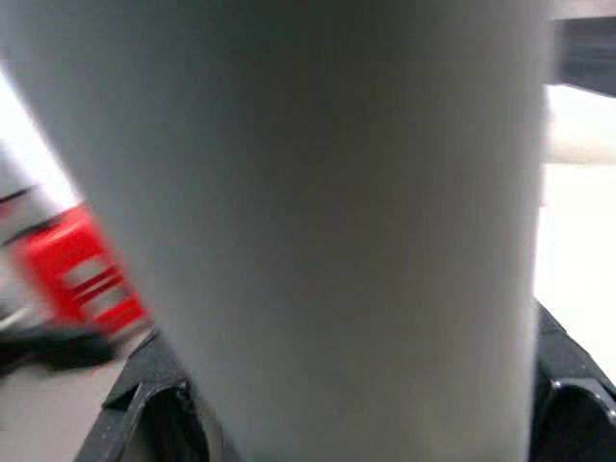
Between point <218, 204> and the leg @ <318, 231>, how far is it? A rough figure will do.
approx. 1 centimetre
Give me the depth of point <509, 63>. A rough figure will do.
approx. 4 centimetres
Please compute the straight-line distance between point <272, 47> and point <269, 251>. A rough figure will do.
approx. 2 centimetres
